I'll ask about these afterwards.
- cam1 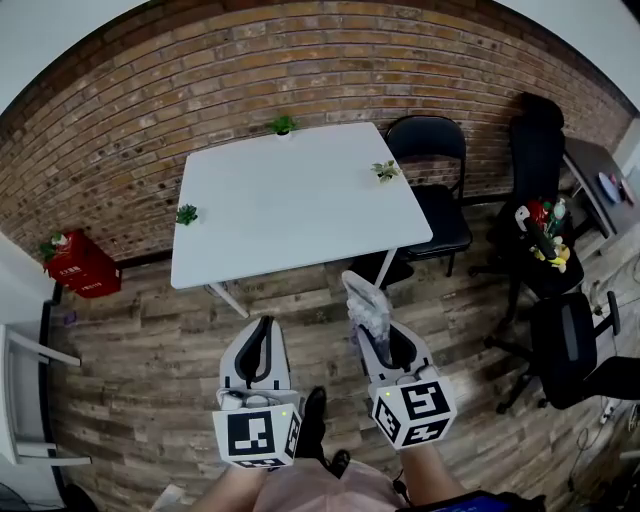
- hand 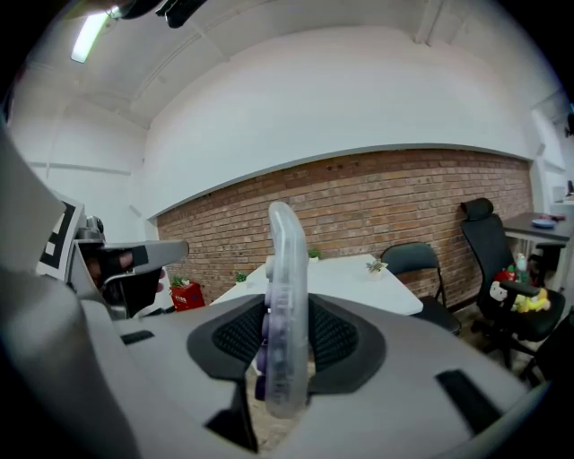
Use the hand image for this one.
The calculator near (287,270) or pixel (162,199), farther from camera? pixel (162,199)
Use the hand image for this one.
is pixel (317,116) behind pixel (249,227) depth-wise No.
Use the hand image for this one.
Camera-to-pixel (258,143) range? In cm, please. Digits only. 82.7
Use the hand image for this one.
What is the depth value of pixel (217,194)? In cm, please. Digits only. 112.6
